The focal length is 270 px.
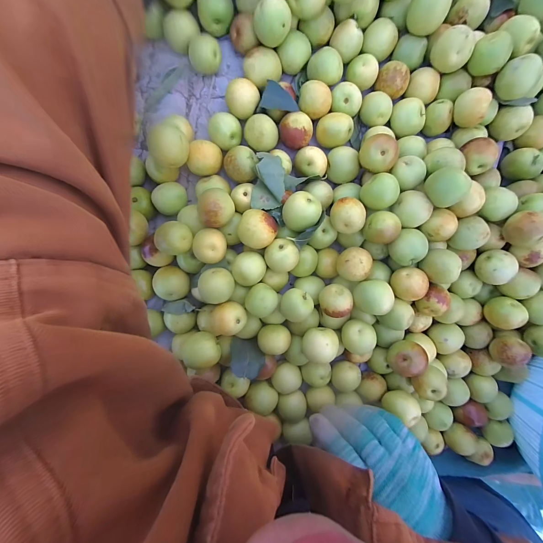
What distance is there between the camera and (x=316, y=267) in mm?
307

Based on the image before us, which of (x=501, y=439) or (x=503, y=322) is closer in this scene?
(x=503, y=322)

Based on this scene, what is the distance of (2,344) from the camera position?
95mm

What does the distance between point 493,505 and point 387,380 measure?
0.653 ft

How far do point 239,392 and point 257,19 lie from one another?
0.38m

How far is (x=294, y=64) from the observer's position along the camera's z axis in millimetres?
284

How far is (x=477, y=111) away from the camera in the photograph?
273 millimetres

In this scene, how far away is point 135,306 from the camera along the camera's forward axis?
17.0 centimetres

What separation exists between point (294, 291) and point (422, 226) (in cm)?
15.1

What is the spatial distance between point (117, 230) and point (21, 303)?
7.6 centimetres

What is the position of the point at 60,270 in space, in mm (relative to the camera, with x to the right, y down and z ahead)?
(-104, 0, 133)

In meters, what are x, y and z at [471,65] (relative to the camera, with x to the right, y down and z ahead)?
(0.207, -0.214, 0.280)

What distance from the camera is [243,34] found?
272 millimetres

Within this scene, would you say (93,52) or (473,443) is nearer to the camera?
(93,52)

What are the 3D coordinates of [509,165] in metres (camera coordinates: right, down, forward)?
(0.280, -0.125, 0.318)

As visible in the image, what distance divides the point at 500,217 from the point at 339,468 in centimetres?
28.8

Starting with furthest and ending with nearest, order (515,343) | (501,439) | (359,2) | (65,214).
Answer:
(501,439) → (515,343) → (359,2) → (65,214)

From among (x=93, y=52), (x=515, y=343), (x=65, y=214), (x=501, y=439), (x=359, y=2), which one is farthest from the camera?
(x=501, y=439)

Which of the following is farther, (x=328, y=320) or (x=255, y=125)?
(x=328, y=320)

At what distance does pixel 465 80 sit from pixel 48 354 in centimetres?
41.7

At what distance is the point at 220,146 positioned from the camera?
286 mm

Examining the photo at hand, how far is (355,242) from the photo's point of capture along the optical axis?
11.79 inches

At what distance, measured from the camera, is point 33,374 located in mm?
97
